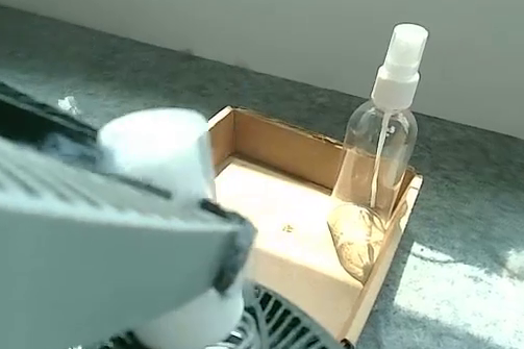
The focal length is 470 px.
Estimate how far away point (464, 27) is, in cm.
40.1
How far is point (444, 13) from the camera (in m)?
0.400
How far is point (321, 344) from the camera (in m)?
0.093
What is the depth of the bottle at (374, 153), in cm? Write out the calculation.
Physical size ≈ 14.9 cm
Opposite edges: (339, 260), (417, 25)
Size in pixels = √((417 - 339)² + (260 - 25)²) = 248 px
Distance from the camera = focal length × physical size / size in pixels = 470 × 14.9 / 248 = 28.2 cm
